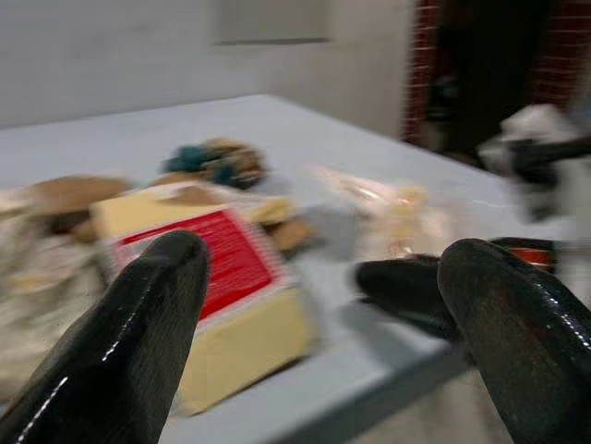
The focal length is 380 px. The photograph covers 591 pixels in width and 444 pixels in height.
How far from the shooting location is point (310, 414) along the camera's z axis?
0.177m

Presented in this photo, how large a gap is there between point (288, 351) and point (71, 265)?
0.439 ft

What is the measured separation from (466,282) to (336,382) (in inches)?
4.85

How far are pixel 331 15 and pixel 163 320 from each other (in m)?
0.987

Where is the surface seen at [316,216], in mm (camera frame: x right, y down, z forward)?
(17, -3, 343)

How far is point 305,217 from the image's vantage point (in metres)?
0.341

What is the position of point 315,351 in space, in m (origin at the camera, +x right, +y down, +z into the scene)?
(0.010, 0.072, 0.207)

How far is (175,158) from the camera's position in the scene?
397 millimetres

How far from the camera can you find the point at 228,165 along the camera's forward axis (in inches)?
14.27

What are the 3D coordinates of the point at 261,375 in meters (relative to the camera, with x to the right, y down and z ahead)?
(-0.018, 0.078, 0.188)

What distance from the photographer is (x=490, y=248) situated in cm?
8.8

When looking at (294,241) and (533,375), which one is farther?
(294,241)

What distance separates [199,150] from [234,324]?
24.2 cm

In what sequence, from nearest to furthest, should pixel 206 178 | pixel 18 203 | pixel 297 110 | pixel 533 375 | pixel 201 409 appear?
pixel 533 375 < pixel 201 409 < pixel 18 203 < pixel 206 178 < pixel 297 110

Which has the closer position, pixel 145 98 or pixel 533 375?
pixel 533 375

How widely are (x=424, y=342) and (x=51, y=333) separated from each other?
0.198 m

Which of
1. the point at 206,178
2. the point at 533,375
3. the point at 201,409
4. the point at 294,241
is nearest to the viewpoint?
the point at 533,375

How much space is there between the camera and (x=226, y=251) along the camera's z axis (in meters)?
0.228

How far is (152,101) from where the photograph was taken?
0.843m

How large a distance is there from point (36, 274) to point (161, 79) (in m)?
0.739

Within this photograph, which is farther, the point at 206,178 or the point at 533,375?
the point at 206,178

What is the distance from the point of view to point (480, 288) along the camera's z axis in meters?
0.083

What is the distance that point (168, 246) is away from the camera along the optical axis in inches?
3.36
